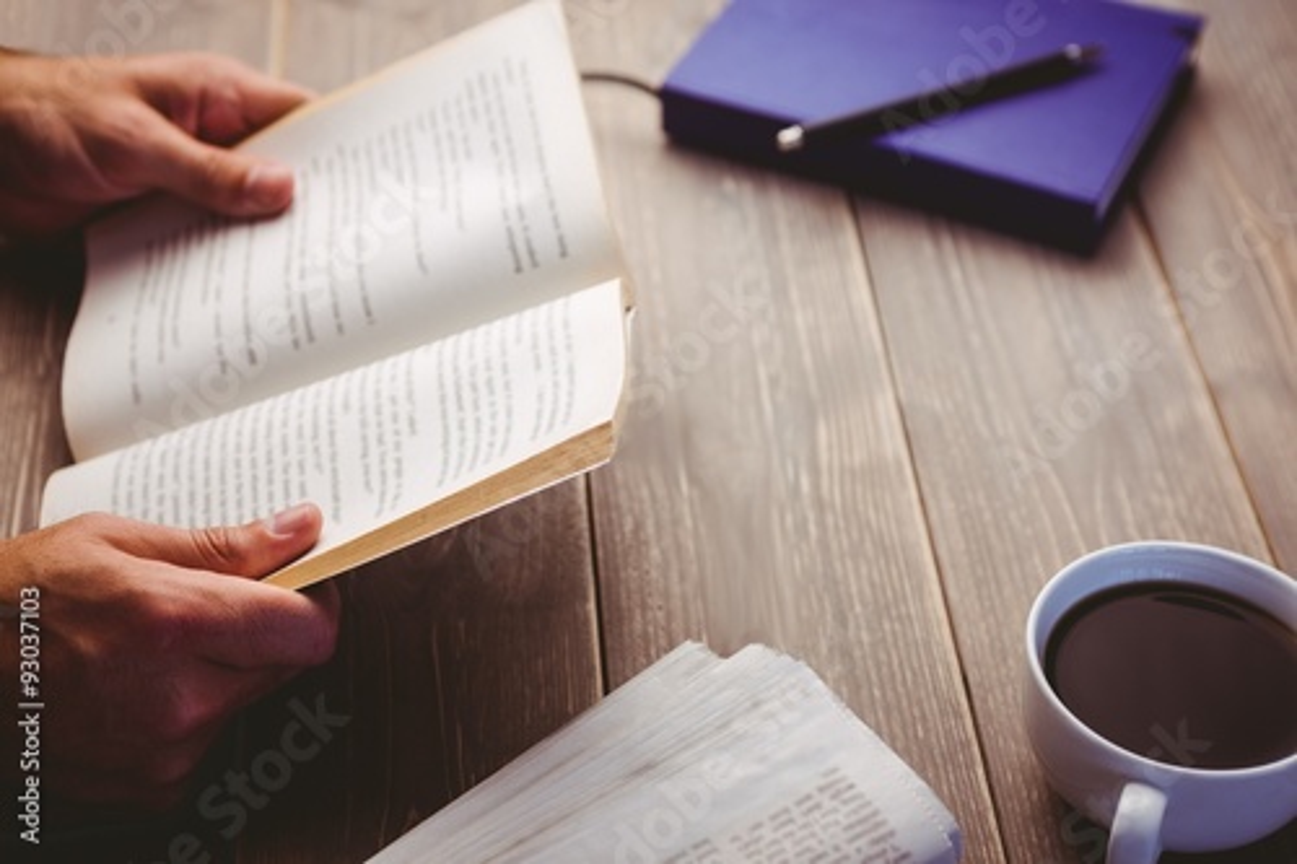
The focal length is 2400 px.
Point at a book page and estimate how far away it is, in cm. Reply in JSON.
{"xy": [380, 429], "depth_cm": 75.3}
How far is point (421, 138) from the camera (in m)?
0.86
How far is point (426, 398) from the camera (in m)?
0.76
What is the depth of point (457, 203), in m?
0.83
